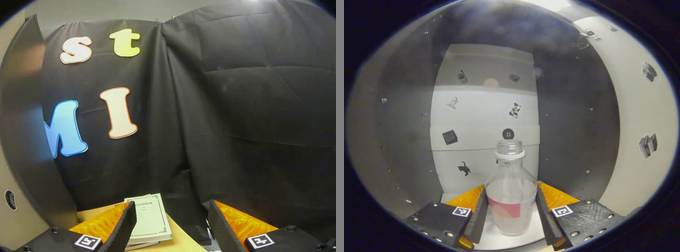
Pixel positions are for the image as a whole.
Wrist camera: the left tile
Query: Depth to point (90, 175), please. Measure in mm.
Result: 663
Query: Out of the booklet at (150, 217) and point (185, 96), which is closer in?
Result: booklet at (150, 217)
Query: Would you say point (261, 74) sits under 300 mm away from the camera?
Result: no
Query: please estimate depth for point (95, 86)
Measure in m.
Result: 0.713
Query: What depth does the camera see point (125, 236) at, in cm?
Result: 8.8
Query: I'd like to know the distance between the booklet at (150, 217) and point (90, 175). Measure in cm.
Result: 43.5
